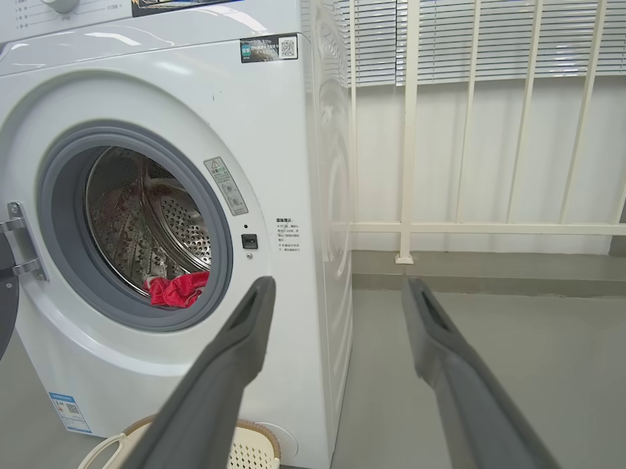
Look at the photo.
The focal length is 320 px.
Give an estimate of the distance between pixel (87, 79) and pixel (357, 404).
A: 77.2 centimetres
B: 145.4 centimetres
Answer: A
When you look at this picture and think about how far things are from the camera, which would you say is nearer, pixel (87, 79) or pixel (199, 329)?
A: pixel (87, 79)
B: pixel (199, 329)
Answer: A
Can you tell how far pixel (357, 404) is from the camera?
A: 71.6 centimetres
B: 47.9 centimetres
Answer: A
Along the optical axis, what's the offset from pixel (471, 371) to pixel (138, 415)?
A: 54.5 centimetres
B: 109.1 centimetres
C: 27.2 centimetres
Answer: A
